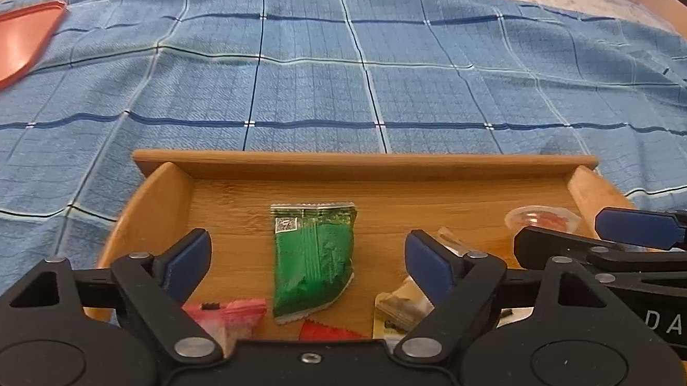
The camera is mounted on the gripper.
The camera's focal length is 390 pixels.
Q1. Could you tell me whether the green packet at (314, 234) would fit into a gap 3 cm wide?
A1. no

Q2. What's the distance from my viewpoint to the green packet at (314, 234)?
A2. 8.1 in

